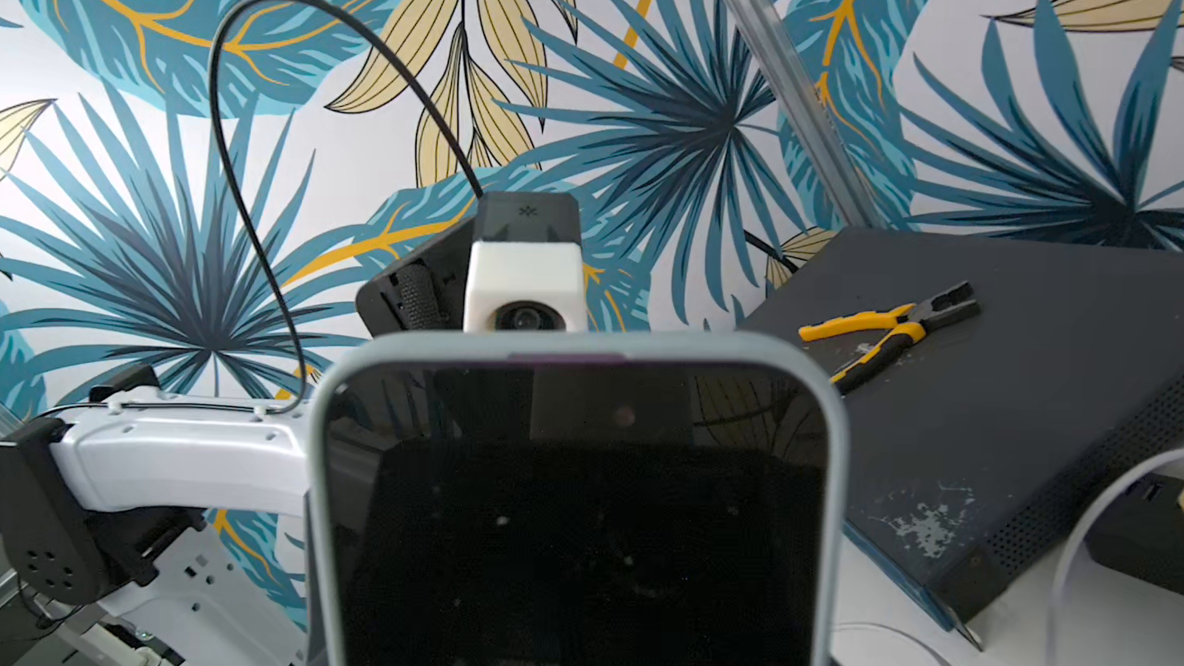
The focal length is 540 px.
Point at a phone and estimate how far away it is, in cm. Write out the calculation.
Pixel: (576, 444)
Edge pixels: (314, 589), (833, 592)
Apparent span = sqrt((833 - 314)^2 + (592 - 589)^2) = 519 px
Real span ≈ 7.2 cm
Distance = focal length * real span / apparent span = 540 * 7.2 / 519 = 7.5 cm
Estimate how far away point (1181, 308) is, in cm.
34.6
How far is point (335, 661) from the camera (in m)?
0.078
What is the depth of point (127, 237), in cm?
63.0
